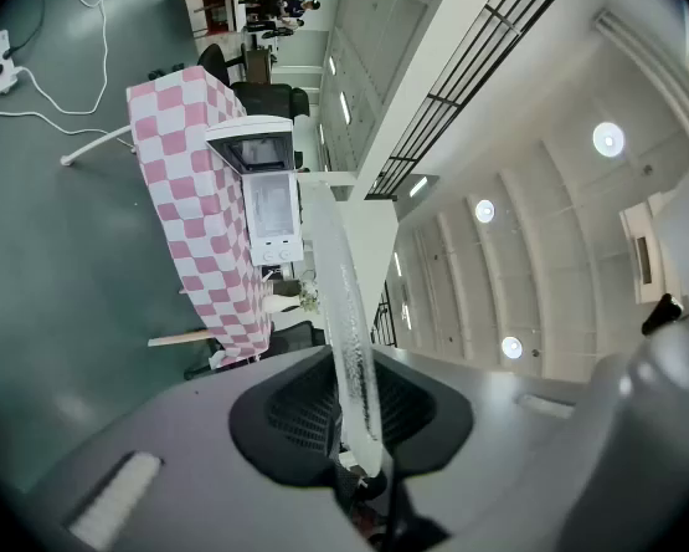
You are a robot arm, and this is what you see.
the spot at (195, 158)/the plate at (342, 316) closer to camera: The plate at (342, 316)
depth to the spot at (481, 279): 4.33 m
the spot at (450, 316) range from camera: 5.34 m
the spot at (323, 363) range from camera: 0.10 m
